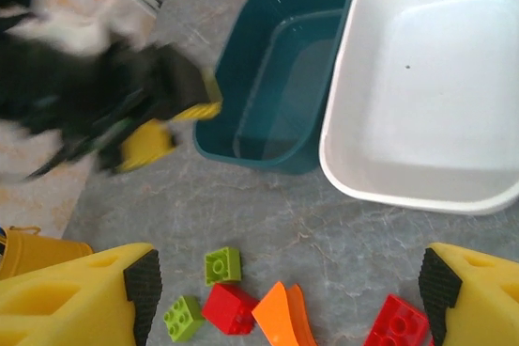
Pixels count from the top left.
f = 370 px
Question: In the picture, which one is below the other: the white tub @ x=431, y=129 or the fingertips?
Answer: In the picture, the fingertips are below the white tub @ x=431, y=129.

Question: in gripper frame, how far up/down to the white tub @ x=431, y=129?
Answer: Go 8.1 centimetres down.

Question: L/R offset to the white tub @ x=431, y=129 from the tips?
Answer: About 13.1 centimetres right.

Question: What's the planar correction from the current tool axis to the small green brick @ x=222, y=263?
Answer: Shift 6.7 centimetres left and 21.9 centimetres down.

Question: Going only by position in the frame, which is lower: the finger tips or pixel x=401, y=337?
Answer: In the frame, pixel x=401, y=337 appears lower than the finger tips.

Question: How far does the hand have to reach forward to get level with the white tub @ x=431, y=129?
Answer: Approx. 23.2 centimetres.

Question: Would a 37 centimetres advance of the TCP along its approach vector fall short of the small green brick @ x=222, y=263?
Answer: No.

